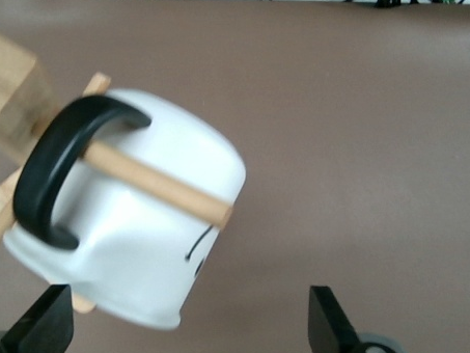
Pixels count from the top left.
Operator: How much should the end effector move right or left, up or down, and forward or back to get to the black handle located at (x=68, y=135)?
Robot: left 4.0 centimeters, up 7.1 centimeters, back 1.9 centimeters
